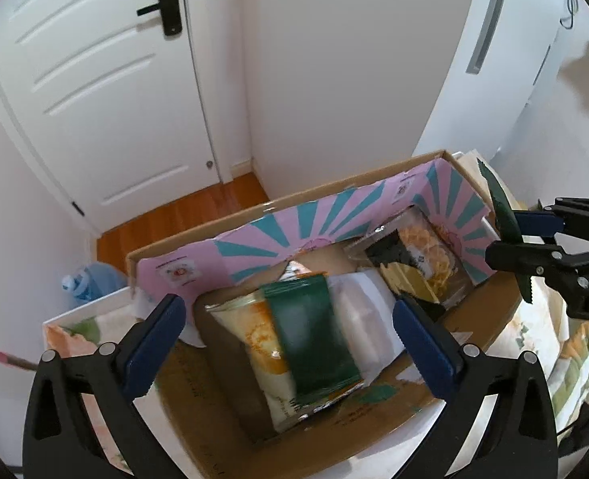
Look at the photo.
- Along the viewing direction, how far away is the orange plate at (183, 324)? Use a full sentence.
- The camera can't see the orange plate from here.
- Give a pixel on the cardboard box, and its distance along the optical axis in millimeters.
- (194, 238), 157 millimeters
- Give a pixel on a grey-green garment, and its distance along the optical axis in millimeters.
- This image doesn't seem to have a grey-green garment in it.
- Where in the image do you see a blurred dark green packet, and how far from the camera (in millimeters)?
- (314, 335), 169 millimeters
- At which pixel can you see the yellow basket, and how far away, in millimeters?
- This image doesn't seem to have a yellow basket in it.
- Guess how far the spot at (158, 299) is from the lens. Use a full sentence.
- The camera is separated from the spot at (158, 299) by 156 millimeters.
- Measure the spot at (399, 127) to the spot at (373, 28), straight line. Use a full sentence.
- The distance separating the spot at (399, 127) and the spot at (373, 28) is roughly 163 millimeters.
